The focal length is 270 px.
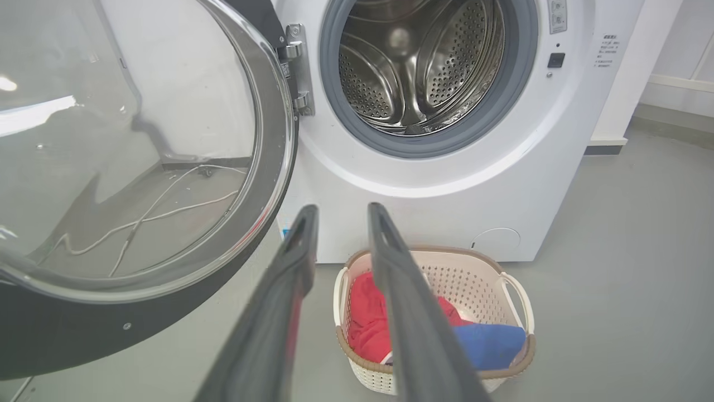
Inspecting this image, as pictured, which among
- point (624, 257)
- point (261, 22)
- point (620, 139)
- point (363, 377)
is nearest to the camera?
point (261, 22)

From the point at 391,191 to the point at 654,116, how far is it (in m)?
1.651

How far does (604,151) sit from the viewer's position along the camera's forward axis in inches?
44.22

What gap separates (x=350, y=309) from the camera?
50.7cm

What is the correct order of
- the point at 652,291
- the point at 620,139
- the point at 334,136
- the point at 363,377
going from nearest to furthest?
the point at 363,377
the point at 334,136
the point at 652,291
the point at 620,139

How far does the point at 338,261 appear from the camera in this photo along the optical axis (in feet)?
2.256

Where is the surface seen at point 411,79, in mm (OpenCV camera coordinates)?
(167, -337, 801)

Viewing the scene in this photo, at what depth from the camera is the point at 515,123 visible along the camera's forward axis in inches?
19.10

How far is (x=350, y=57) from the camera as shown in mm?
746

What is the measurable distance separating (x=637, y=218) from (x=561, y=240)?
0.989 ft

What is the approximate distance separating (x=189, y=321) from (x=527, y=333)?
0.680m

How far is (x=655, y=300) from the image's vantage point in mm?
580

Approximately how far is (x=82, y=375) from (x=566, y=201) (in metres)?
1.365

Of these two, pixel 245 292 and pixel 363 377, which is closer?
pixel 363 377

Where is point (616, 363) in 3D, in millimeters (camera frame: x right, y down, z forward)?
(498, 323, 484)

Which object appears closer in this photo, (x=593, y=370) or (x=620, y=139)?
(x=593, y=370)

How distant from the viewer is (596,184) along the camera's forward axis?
95.8 centimetres

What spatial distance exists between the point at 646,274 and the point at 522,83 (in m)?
0.618

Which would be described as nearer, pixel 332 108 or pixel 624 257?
pixel 332 108

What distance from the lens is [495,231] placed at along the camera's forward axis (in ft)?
1.997

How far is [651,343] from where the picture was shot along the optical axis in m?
0.504

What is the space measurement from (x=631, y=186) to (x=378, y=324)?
42.69 inches

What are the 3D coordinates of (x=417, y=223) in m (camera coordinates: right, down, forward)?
(0.138, 0.066, 0.601)
